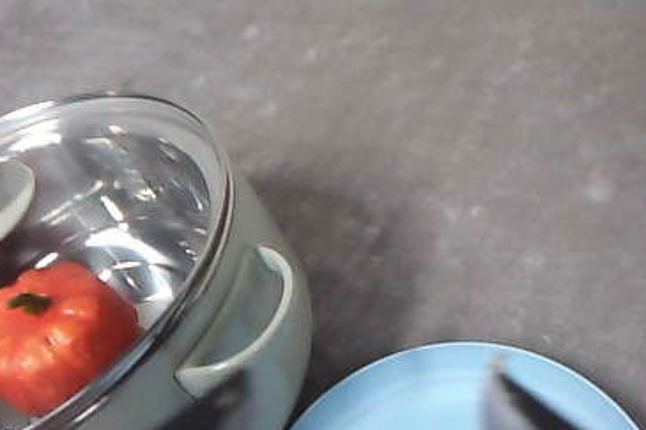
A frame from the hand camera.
- I need to center on the pot handle at (243,324). Shift left or right?
- It's left for the pot handle at (243,324).
- Operator check: the orange-red pumpkin at (50,337) left or right of TCP?
- Confirmed: left.
- Robot, how far forward along the gripper's pointing direction is the orange-red pumpkin at (50,337) from your fingertips?
- 23.2 cm forward.
- Tell me how much farther the gripper must advance to line up with the pot handle at (243,324).
- Something like 20.9 cm.
